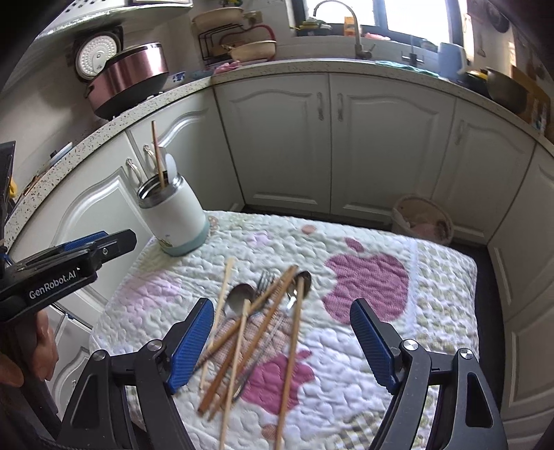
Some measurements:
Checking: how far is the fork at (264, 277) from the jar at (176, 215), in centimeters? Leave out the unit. 16.8
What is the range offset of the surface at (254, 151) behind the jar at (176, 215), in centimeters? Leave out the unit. 56.3
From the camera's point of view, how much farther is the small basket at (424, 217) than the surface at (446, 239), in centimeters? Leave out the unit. 15.1
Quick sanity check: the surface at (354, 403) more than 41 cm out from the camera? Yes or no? no
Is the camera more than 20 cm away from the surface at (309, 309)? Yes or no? yes
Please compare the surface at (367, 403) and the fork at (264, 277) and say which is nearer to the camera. surface at (367, 403)
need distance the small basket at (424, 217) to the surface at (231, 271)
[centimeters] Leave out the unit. 82.6
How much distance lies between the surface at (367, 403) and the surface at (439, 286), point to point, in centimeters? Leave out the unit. 19.4
